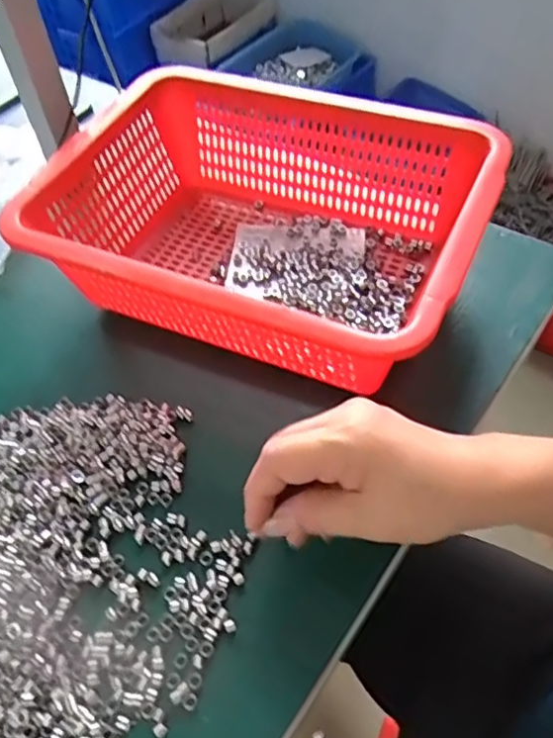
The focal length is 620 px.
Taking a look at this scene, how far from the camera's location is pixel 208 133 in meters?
0.552

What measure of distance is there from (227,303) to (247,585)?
0.538 ft

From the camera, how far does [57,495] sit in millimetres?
391

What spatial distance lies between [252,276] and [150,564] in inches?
9.60

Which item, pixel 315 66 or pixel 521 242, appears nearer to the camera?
pixel 521 242

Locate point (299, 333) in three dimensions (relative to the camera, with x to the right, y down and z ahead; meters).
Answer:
(0.013, -0.019, 0.342)

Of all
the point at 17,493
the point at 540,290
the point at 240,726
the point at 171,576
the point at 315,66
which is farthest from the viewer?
the point at 315,66

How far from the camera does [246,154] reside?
1.800ft

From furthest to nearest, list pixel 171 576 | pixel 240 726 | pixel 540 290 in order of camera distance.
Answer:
1. pixel 540 290
2. pixel 171 576
3. pixel 240 726

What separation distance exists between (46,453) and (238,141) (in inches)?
12.25

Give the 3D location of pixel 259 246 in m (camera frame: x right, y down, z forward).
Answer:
(-0.014, -0.102, 0.521)

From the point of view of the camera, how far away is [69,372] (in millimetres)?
467

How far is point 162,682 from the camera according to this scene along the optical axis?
0.323 meters

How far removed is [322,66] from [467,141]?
148.6 centimetres

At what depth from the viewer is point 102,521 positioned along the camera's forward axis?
382mm

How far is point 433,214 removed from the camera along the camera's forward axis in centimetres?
50.3

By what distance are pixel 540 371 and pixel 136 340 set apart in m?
1.154

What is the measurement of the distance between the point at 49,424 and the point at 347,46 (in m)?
1.722

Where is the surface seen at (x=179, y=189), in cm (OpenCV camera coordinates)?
(-8.9, -16.4, 57.1)

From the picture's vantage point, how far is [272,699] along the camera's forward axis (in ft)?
1.060

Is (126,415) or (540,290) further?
(540,290)

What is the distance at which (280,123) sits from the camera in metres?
0.517

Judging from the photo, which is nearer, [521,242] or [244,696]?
[244,696]
